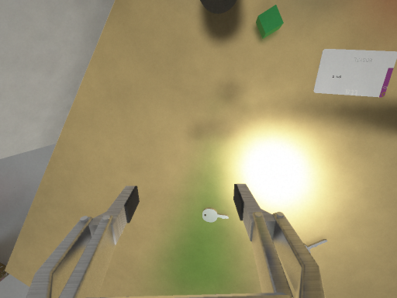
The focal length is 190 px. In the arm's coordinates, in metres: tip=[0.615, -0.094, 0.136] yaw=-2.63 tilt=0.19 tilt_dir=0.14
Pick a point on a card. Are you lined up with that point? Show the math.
Card: pixel (354, 72)
Going straight down, the gripper lands at: (204, 151)
Offset right in the picture ~ 0.194 m
Offset up in the picture ~ 0.112 m
Picture right, in the arm's axes = (cos(yaw), sin(yaw)) = (cos(-2.63), sin(-2.63)) = (-0.872, -0.490)
Picture up, in the arm's axes = (-sin(yaw), cos(yaw)) = (0.490, -0.872)
Move = offset right * picture right + offset up * picture up = 0.194 * (-0.872, -0.490) + 0.112 * (0.490, -0.872) = (-0.114, -0.193) m
New position = tip + move = (0.615, -0.094) + (-0.114, -0.193) = (0.501, -0.287) m
Length of the move = sqrt((-0.114)**2 + (-0.193)**2) = 0.224 m
Lined up (within 0.02 m)? 0.224 >= 0.02, so no
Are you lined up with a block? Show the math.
Block: pixel (269, 22)
Going straight down, the gripper lands at: (204, 151)
Offset right in the picture ~ 0.081 m
Offset up in the picture ~ 0.169 m
Picture right, in the arm's axes = (cos(yaw), sin(yaw)) = (cos(-2.63), sin(-2.63)) = (-0.872, -0.490)
Picture up, in the arm's axes = (-sin(yaw), cos(yaw)) = (0.490, -0.872)
Move = offset right * picture right + offset up * picture up = 0.081 * (-0.872, -0.490) + 0.169 * (0.490, -0.872) = (0.012, -0.187) m
New position = tip + move = (0.615, -0.094) + (0.012, -0.187) = (0.627, -0.281) m
Length of the move = sqrt(0.012**2 + (-0.187)**2) = 0.187 m
Lined up (within 0.02 m)? 0.187 >= 0.02, so no
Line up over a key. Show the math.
Key: pixel (212, 215)
Going straight down, the gripper lands at: (204, 151)
Offset right in the picture ~ 0.014 m
Offset up in the picture ~ -0.112 m
Picture right, in the arm's axes = (cos(yaw), sin(yaw)) = (cos(-2.63), sin(-2.63)) = (-0.872, -0.490)
Picture up, in the arm's axes = (-sin(yaw), cos(yaw)) = (0.490, -0.872)
Move = offset right * picture right + offset up * picture up = 0.014 * (-0.872, -0.490) + (-0.112) * (0.490, -0.872) = (-0.067, 0.091) m
New position = tip + move = (0.615, -0.094) + (-0.067, 0.091) = (0.548, -0.003) m
Length of the move = sqrt((-0.067)**2 + 0.091**2) = 0.113 m
Lined up before the move (within 0.02 m)? 0.113 >= 0.02, so no
